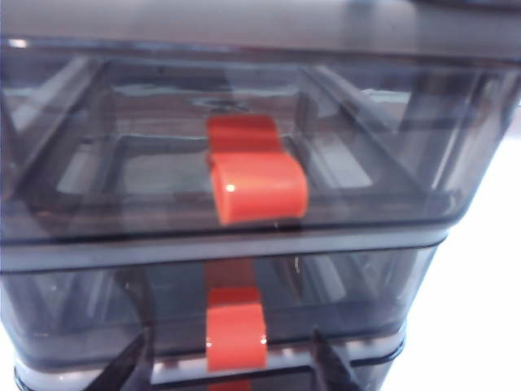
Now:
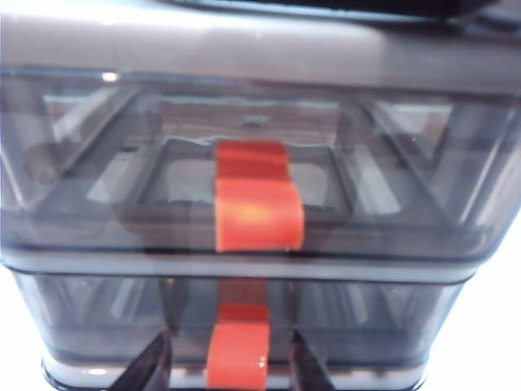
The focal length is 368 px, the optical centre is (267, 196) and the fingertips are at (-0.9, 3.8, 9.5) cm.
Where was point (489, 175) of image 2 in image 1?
[457, 141]
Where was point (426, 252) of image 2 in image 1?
[405, 214]
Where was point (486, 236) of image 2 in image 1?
[455, 200]
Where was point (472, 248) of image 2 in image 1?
[445, 210]
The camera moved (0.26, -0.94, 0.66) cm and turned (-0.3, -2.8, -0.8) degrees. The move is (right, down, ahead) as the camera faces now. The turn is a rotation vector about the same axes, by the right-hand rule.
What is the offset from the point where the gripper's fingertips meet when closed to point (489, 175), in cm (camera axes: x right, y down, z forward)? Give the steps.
In image 1: (457, 141)
Lens distortion: small
With the camera's turn undone = (457, 141) rotated by (0.3, 2.8, 0.8) degrees = (481, 140)
Parallax in y = 140 − 175 = -35 px
Pixels from centre = 140 − 196 = -56 px
Depth = (focal length × move down − pixels from centre × move ahead) ÷ parallax = (368 × (-0.94) − (-56) × 0.66) ÷ (-35) = (-345.92 − (-36.96)) ÷ (-35) = -308.96 ÷ (-35) = 8.8 cm
Right of the camera = (x − centre x) × depth ÷ focal length = (489 − 267) × 8.8 ÷ 368 = 5.3 cm
Down from the camera = (y − centre y) × depth ÷ focal length = (175 − 196) × 8.8 ÷ 368 = -0.5 cm
Offset = (right, down, depth) − fingertips = (5.3, -0.5, 8.8) − (-0.9, 3.8, 9.5) = (6.2, -4.3, -0.7) cm
Between the fingers? no
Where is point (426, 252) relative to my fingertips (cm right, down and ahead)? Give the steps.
In image 1: (405, 214)
Lens distortion: small
With the camera's turn undone = (405, 214) rotated by (0.3, 2.8, 0.8) degrees = (426, 214)
Parallax in y = 214 − 252 = -38 px
Pixels from centre = 214 − 196 = 18 px
Depth = (focal length × move down − pixels from centre × move ahead) ÷ parallax = (368 × (-0.94) − 18 × 0.66) ÷ (-38) = (-345.92 − 11.88) ÷ (-38) = -357.8 ÷ (-38) = 9.4 cm
Right of the camera = (x − centre x) × depth ÷ focal length = (426 − 267) × 9.4 ÷ 368 = 4.1 cm
Down from the camera = (y − centre y) × depth ÷ focal length = (252 − 196) × 9.4 ÷ 368 = 1.4 cm
Offset = (right, down, depth) − fingertips = (4.1, 1.4, 9.4) − (-0.9, 3.8, 9.5) = (5.0, -2.4, -0.1) cm
Between the fingers? no
